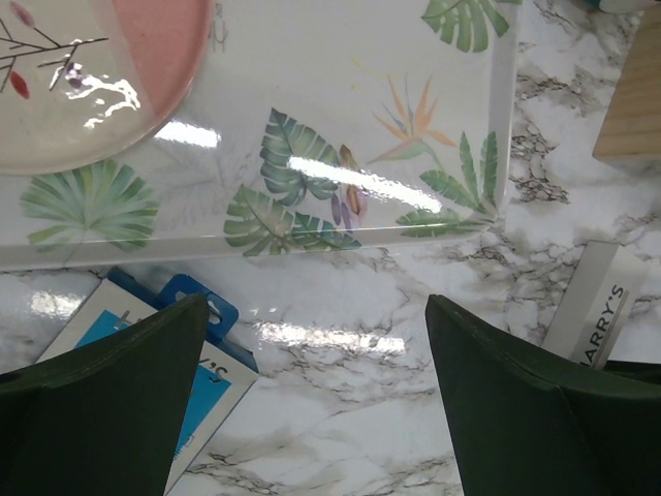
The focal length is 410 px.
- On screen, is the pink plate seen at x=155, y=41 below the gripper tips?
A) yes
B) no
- B) no
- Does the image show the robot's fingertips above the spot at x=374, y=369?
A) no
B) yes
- B) yes
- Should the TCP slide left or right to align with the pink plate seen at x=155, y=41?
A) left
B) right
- A) left
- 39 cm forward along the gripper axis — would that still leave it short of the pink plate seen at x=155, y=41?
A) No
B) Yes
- A) No
